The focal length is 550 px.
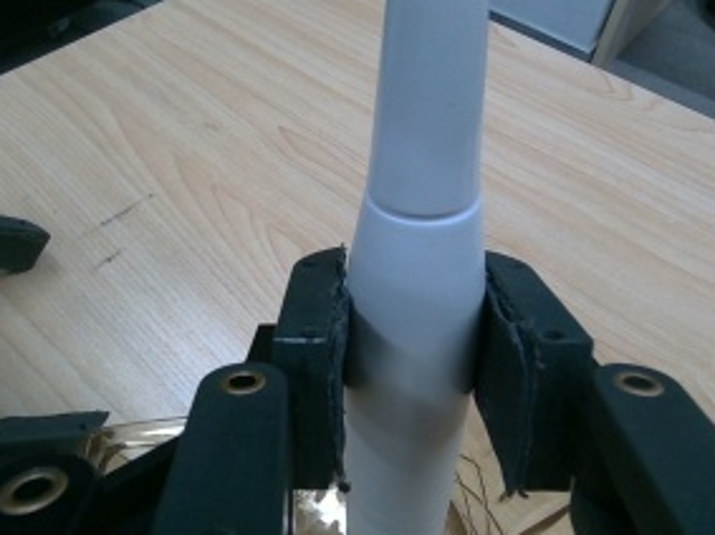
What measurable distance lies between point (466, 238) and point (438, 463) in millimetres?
43

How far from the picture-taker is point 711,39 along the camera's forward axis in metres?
1.397

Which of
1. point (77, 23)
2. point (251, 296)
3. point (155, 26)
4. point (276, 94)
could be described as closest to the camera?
point (251, 296)

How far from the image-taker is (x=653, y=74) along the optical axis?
1302 millimetres

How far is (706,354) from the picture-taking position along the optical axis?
0.232 meters

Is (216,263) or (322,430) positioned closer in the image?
(322,430)

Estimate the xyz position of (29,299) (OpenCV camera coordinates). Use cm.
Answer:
(-14.6, 1.4, 24.4)

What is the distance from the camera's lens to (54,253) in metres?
0.258

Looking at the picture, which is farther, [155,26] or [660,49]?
[660,49]

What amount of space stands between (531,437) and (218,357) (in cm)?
17.5

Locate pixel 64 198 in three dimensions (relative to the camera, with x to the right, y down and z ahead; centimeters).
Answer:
(-14.9, -3.5, 27.8)

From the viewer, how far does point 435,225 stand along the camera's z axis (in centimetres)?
7.9

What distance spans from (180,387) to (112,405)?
0.087 ft

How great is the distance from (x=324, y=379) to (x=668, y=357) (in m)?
0.209

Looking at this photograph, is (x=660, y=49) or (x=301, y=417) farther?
(x=660, y=49)

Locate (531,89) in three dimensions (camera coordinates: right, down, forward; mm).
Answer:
(107, -110, 335)

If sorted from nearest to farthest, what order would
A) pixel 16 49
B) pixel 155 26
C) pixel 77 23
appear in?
pixel 155 26 → pixel 16 49 → pixel 77 23

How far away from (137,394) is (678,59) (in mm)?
1536

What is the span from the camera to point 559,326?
76 millimetres

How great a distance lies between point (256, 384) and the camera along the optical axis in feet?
0.228

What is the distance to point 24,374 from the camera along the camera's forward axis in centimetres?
22.3

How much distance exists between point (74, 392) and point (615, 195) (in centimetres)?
27.1

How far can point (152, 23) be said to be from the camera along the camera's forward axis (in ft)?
1.213
